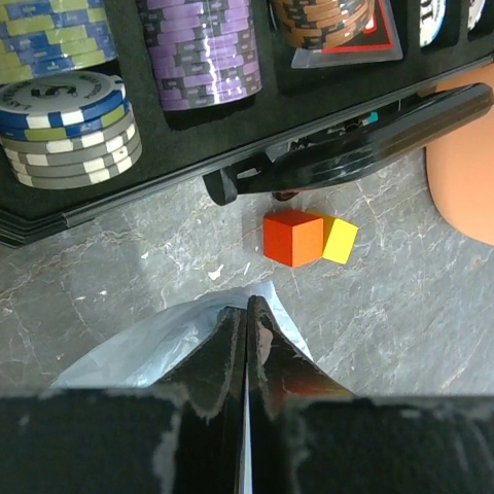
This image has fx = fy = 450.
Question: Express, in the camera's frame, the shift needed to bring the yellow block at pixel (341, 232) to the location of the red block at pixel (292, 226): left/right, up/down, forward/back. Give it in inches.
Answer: Left: 1.3 inches, up: 0.1 inches, back: 1.1 inches.

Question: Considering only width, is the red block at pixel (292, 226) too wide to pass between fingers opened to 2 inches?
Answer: No.

